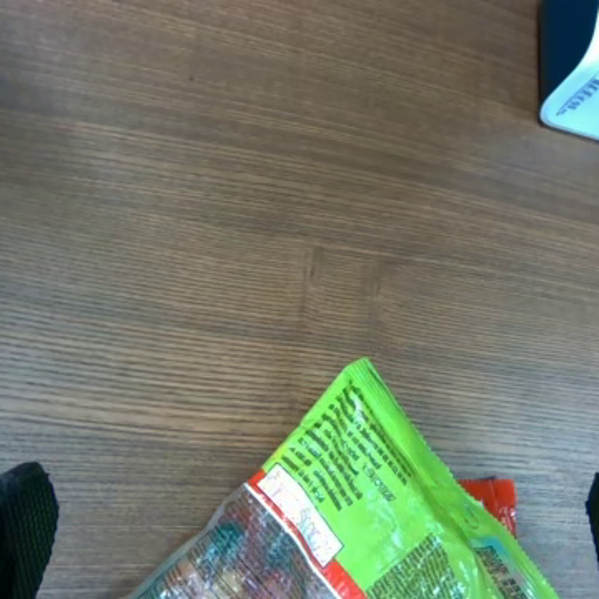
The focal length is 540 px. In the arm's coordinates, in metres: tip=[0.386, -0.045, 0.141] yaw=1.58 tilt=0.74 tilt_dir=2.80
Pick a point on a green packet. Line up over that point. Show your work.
Green packet: pixel (351, 523)
Where the gripper would land: (219, 454)
Error right in the picture ≈ 0.054 m
Error up in the picture ≈ -0.026 m
Picture right, in the arm's axes = (cos(yaw), sin(yaw)) = (cos(1.58), sin(1.58)) = (-0.009, 1.000)
Picture up, in the arm's axes = (-sin(yaw), cos(yaw)) = (-1.000, -0.009)
Move = error right * picture right + error up * picture up = 0.054 * (-0.009, 1.000) + (-0.026) * (-1.000, -0.009) = (0.026, 0.054) m
Goal = tip + move = (0.386, -0.045) + (0.026, 0.054) = (0.412, 0.009) m
Distance to move = sqrt(0.026^2 + 0.054^2) = 0.060 m
Lined up before the move (within 0.02 m)? 0.060 >= 0.02, so no
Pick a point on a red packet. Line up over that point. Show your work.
Red packet: pixel (503, 488)
Where the gripper would land: (219, 454)
Error right in the picture ≈ 0.142 m
Error up in the picture ≈ -0.017 m
Picture right, in the arm's axes = (cos(yaw), sin(yaw)) = (cos(1.58), sin(1.58)) = (-0.009, 1.000)
Picture up, in the arm's axes = (-sin(yaw), cos(yaw)) = (-1.000, -0.009)
Move = error right * picture right + error up * picture up = 0.142 * (-0.009, 1.000) + (-0.017) * (-1.000, -0.009) = (0.016, 0.142) m
Goal = tip + move = (0.386, -0.045) + (0.016, 0.142) = (0.402, 0.097) m
Distance to move = sqrt(0.016^2 + 0.142^2) = 0.143 m
Lined up before the move (within 0.02 m)? 0.143 >= 0.02, so no
